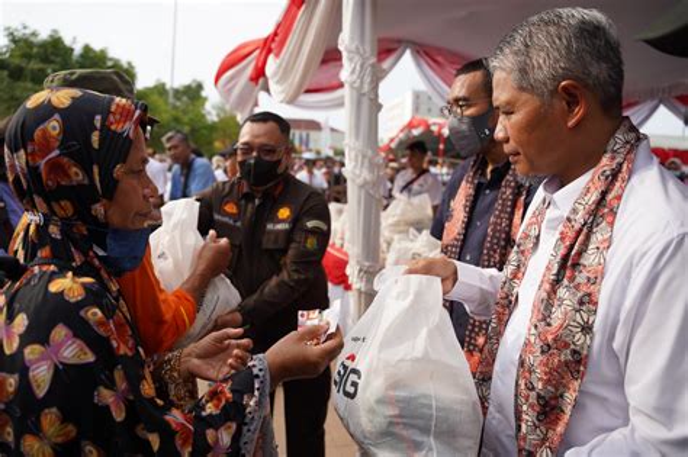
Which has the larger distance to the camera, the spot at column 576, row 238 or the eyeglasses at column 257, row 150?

The eyeglasses at column 257, row 150.

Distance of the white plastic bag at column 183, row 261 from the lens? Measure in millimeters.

About 1736 mm.

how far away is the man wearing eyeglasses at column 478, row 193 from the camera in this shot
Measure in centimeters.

About 200.9 cm.

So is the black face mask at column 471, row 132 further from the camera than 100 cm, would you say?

Yes.

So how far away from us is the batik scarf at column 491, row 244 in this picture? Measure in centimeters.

About 187.0 cm.

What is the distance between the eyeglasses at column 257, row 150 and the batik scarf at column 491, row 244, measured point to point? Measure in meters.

About 0.692 m.

